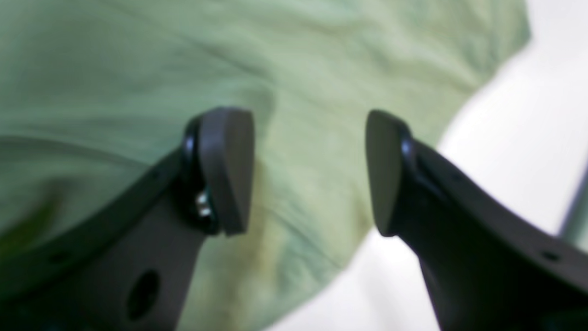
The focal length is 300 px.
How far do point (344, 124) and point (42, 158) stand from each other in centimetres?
12.9

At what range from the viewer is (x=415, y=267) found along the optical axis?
187mm

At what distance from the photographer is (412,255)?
0.18 m

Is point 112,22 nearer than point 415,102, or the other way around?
point 112,22

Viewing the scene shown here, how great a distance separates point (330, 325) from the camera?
0.571 ft

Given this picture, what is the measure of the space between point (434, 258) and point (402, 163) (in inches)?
0.99

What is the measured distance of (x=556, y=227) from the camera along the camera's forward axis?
8.95 inches

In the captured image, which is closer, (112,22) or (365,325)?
(112,22)

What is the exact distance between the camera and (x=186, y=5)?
12.5cm

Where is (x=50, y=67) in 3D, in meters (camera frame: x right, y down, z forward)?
(-0.091, -0.037, 0.115)

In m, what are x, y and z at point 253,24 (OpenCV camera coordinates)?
(-0.018, -0.064, 0.134)

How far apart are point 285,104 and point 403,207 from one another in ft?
0.27

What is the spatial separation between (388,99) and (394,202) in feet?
0.31

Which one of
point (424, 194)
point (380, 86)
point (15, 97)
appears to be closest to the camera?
point (424, 194)

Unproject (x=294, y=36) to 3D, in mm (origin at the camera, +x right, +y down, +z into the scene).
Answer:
(0, -61, 141)

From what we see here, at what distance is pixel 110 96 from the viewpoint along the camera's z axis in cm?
12.2

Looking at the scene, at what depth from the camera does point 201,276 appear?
144 mm

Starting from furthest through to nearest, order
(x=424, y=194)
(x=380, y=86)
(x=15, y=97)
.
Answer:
(x=380, y=86) → (x=15, y=97) → (x=424, y=194)

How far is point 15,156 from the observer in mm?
116

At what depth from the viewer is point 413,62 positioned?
0.16 meters

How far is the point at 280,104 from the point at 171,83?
0.158 ft

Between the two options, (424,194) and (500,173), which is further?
(500,173)

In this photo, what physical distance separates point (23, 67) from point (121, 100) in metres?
0.03
